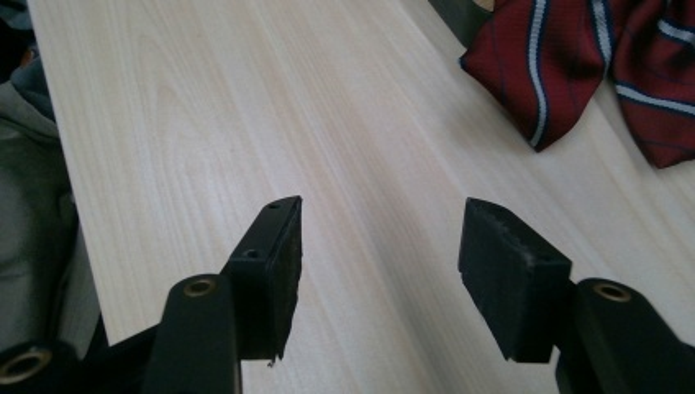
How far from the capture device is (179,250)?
0.184m

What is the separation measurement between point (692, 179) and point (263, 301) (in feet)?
0.633

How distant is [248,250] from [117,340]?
152 millimetres

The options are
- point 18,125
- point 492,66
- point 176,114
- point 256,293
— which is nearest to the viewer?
point 256,293

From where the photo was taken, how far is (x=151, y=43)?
0.221m

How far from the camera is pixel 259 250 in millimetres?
75

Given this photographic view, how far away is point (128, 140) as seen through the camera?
20.6 cm

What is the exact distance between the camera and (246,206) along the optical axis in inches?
7.27

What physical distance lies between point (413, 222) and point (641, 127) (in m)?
0.111

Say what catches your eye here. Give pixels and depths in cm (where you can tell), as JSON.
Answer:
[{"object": "grey sleeve", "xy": [31, 204], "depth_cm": 24.8}, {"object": "red tie", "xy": [556, 66]}]

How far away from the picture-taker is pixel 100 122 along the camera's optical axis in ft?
0.696

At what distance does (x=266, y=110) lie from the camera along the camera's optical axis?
196mm

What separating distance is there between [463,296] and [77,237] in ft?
0.926

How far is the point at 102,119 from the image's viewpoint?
0.212m

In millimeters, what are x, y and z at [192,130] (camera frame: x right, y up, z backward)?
(-87, 37, -201)

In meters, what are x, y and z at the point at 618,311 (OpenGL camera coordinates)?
(0.047, -0.020, -0.060)

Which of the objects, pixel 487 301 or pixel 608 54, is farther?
pixel 608 54

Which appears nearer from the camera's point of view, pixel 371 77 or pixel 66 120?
pixel 371 77
